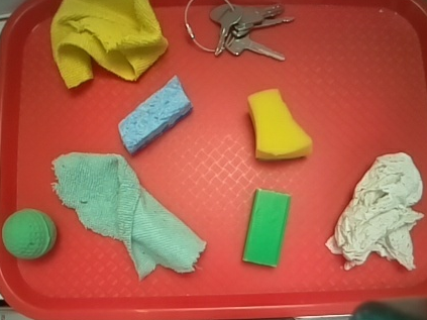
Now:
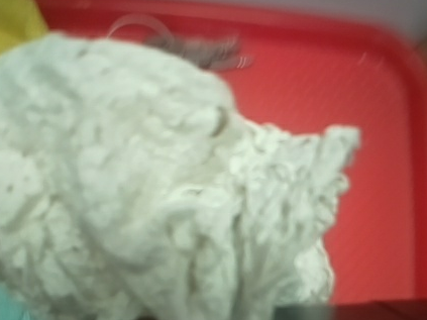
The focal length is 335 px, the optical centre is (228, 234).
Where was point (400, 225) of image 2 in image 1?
[422, 137]
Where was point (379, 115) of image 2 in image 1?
[397, 53]
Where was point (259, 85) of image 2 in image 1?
[300, 36]
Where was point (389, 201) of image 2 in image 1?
[411, 119]
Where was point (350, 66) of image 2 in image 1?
[371, 17]
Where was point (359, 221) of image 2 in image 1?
[388, 135]
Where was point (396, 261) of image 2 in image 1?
[420, 166]
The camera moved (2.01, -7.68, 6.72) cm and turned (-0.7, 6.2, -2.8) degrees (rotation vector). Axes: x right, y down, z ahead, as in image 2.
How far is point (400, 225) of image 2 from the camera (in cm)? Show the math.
Match in image 1: (422, 137)
Lens distortion: too large to triangulate
Depth by eye: about 24.2 cm
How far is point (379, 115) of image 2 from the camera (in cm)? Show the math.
Match in image 1: (397, 53)
Lens distortion: too large to triangulate
Depth by eye: about 24.4 cm
